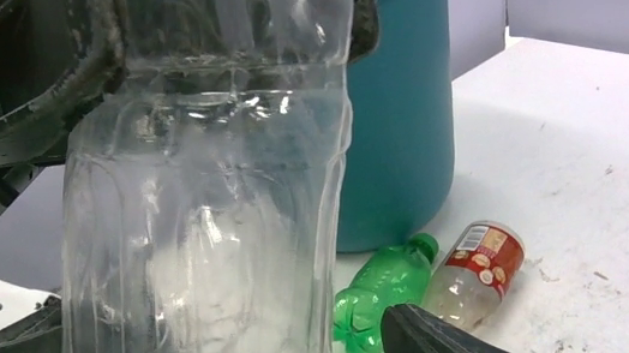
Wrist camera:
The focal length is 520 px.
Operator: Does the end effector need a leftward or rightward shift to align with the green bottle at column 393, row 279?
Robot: Right.
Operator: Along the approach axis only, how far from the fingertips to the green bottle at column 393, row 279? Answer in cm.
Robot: About 19.4 centimetres.
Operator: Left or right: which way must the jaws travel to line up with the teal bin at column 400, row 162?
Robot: Right.
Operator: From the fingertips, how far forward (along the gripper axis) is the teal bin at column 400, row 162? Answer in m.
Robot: About 0.289 metres.
